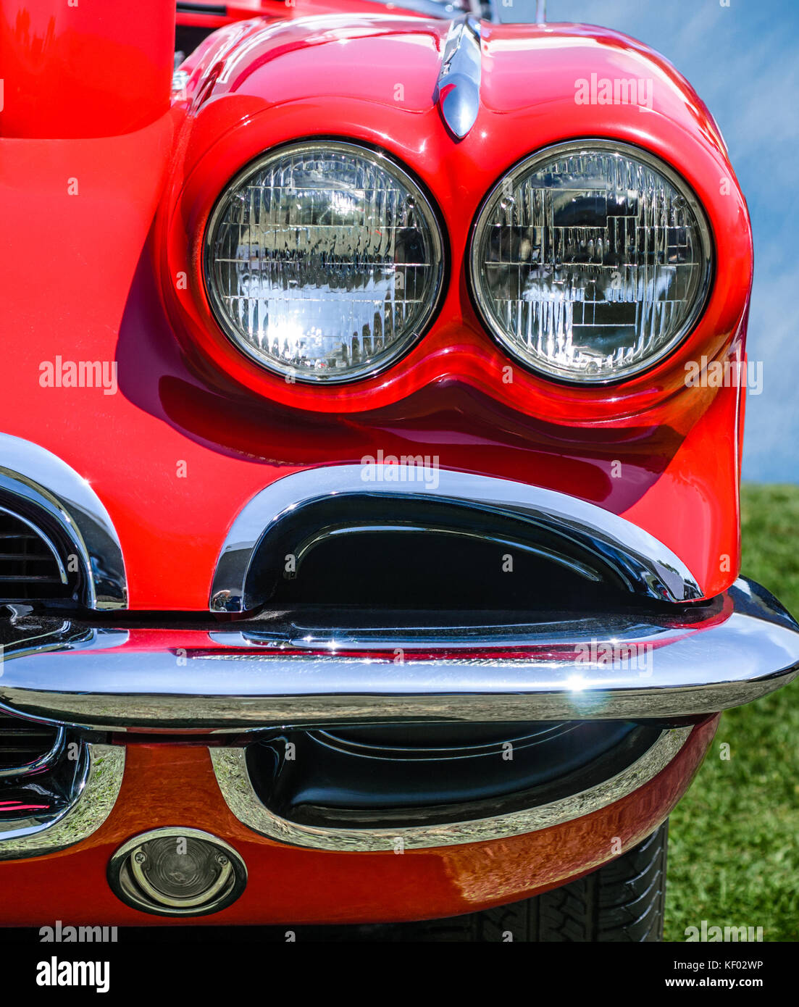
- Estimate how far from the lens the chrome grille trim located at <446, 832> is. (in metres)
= 0.905
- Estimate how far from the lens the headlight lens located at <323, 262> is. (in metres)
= 0.846
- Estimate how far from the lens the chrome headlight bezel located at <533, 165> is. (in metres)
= 0.832
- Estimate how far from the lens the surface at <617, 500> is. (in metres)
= 0.885
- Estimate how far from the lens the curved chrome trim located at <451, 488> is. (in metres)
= 0.869
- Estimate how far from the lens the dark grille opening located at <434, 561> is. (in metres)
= 0.942
